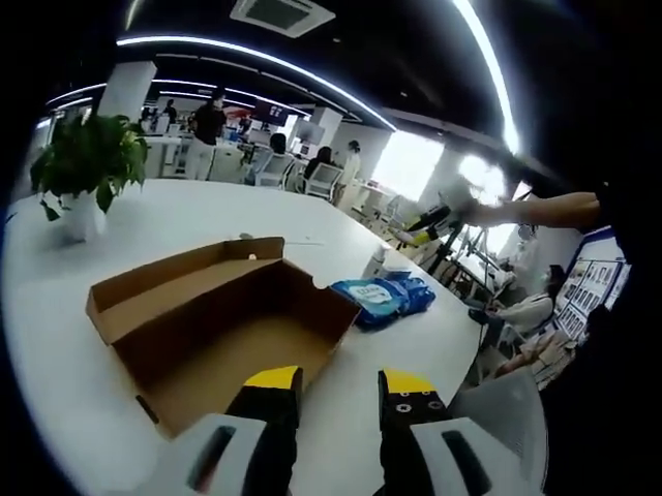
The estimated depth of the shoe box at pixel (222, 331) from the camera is twenty-eight centimetres.
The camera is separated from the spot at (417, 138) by three hundred ninety-nine centimetres.
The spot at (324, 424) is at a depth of twenty-two centimetres.
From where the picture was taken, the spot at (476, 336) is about fifty-eight centimetres away.
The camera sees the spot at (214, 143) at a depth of one hundred ninety-five centimetres.
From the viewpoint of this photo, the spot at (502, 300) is one hundred sixty-nine centimetres away.
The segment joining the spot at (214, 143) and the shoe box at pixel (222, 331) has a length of two hundred sixty-six centimetres.
